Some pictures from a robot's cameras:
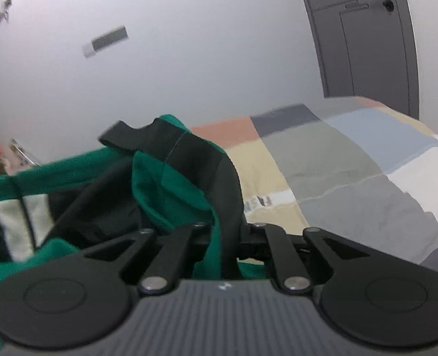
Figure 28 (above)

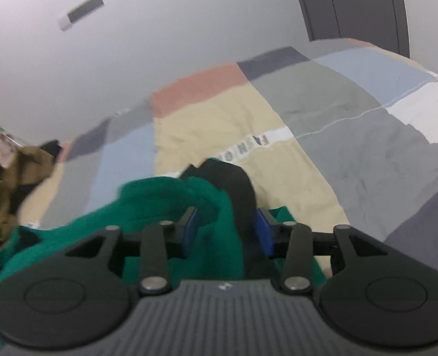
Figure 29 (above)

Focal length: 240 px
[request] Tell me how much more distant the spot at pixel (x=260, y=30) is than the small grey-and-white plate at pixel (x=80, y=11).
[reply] Around 37.3cm.
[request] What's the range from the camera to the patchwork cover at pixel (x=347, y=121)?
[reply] Around 30.5cm.
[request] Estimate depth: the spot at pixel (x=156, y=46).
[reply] Around 139.1cm.
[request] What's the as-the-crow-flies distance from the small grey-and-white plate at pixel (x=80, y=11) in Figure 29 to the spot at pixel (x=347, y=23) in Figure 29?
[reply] Around 160.1cm.
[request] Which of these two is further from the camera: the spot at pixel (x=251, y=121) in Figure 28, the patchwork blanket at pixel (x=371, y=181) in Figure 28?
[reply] The spot at pixel (x=251, y=121) in Figure 28.
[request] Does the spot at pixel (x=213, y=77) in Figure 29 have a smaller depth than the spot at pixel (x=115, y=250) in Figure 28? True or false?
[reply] False.
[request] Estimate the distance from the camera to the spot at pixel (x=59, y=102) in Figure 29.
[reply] Around 141.6cm.
